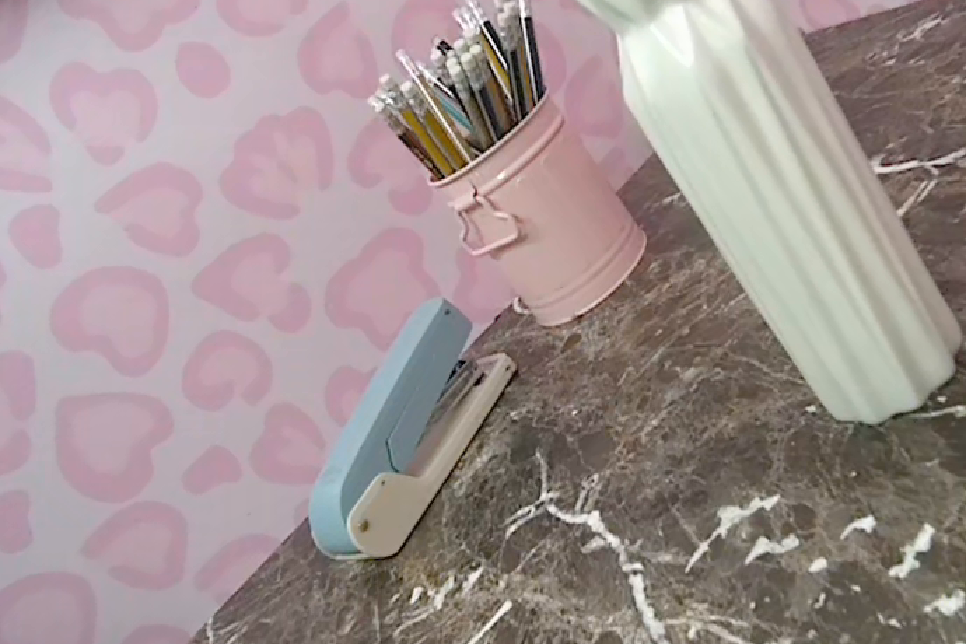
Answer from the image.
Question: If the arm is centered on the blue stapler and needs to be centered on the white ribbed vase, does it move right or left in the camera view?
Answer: right

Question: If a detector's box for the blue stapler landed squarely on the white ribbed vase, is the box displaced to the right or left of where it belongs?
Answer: right

